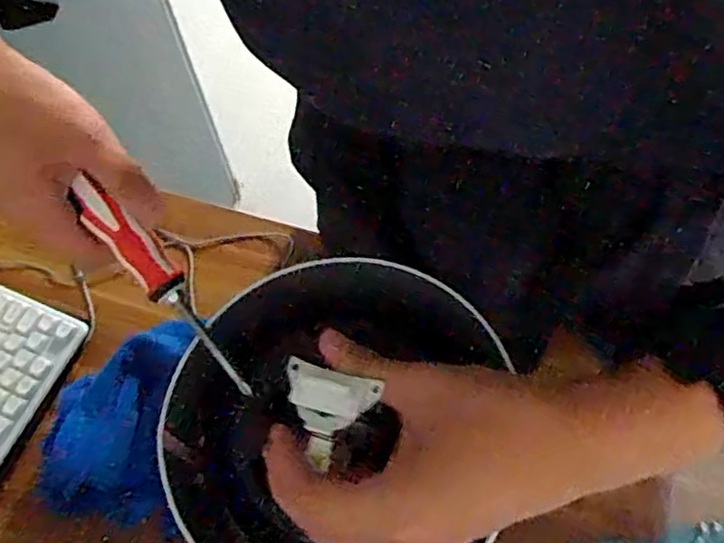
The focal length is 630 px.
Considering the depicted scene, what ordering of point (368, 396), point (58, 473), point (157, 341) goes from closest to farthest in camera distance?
point (368, 396) < point (58, 473) < point (157, 341)

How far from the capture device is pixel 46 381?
58.2 cm

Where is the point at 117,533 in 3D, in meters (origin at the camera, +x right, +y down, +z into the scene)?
(-0.191, 0.204, 0.496)

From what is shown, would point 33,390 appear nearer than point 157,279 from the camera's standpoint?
No

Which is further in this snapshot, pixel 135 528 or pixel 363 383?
pixel 135 528

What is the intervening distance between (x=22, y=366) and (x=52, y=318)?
52mm

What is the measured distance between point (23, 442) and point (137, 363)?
0.147 meters

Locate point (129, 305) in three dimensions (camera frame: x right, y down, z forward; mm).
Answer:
(-242, 35, 656)

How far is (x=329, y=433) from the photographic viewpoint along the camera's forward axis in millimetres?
320

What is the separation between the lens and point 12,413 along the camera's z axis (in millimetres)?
566

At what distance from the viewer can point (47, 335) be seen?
0.598 meters

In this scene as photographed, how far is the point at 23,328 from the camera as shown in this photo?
0.601 metres

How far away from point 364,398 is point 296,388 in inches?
1.42

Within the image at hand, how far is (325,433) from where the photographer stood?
320 millimetres

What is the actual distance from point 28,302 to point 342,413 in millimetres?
438

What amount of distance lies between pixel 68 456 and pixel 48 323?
16.3 cm

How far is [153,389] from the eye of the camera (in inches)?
20.77

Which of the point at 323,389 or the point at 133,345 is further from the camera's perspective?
the point at 133,345

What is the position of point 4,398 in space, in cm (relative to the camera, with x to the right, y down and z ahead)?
(-32.2, 11.5, 56.6)

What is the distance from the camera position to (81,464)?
49.3cm

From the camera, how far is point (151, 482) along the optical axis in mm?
513

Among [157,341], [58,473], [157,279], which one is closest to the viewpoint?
[157,279]

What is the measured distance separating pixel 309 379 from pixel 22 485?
38.7 centimetres
